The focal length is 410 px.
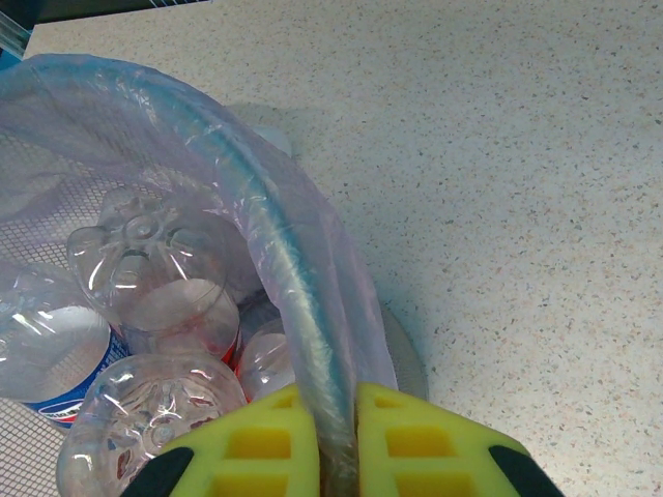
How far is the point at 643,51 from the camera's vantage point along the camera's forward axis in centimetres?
34.1

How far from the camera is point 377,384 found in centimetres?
8.7

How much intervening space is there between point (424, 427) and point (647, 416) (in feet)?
1.006

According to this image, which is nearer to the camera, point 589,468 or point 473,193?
point 589,468

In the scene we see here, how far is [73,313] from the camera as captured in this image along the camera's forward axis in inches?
8.29

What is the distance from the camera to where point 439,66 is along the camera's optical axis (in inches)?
15.79

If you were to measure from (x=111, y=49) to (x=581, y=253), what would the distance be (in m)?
0.655

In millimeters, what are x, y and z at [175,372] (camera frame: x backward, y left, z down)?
(-190, 74, 56)

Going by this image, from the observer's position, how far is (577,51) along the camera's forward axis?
35.9 cm

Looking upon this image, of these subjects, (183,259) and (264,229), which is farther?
(183,259)

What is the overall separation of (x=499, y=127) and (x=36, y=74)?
1.135 ft

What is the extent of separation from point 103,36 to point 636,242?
28.23 inches

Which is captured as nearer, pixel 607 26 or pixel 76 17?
pixel 607 26

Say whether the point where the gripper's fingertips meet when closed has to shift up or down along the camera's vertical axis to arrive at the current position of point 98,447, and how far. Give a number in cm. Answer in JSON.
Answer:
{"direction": "down", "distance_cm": 5.3}

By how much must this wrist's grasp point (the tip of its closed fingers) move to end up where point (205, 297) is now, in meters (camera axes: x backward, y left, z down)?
(-0.117, 0.067, -0.011)

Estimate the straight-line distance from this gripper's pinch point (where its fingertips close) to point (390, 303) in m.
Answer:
0.273

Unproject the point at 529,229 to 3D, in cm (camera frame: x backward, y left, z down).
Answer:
(-33.7, -16.4, -2.0)

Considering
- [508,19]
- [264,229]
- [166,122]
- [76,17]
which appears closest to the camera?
[264,229]

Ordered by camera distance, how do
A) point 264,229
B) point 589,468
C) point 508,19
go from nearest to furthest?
point 264,229
point 589,468
point 508,19

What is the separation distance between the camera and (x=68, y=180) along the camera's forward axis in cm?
18.6

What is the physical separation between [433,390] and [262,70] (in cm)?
39.6

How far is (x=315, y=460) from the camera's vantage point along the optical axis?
0.197 ft

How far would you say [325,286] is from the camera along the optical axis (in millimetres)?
86

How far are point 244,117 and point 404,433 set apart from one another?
0.455 m

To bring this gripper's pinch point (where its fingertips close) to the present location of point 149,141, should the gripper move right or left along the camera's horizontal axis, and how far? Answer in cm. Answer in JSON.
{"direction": "left", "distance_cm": 6.4}

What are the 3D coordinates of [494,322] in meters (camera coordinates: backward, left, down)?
(-0.329, -0.132, 0.057)

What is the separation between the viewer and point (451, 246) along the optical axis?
0.355m
